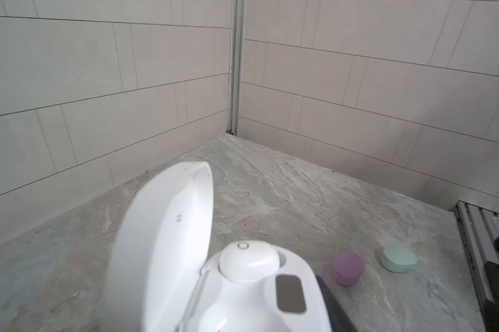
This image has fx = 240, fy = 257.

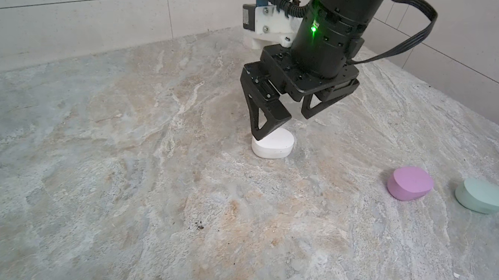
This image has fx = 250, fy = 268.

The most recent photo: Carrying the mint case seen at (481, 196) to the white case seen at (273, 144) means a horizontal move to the left in the frame.
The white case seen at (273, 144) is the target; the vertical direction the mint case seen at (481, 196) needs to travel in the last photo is up.
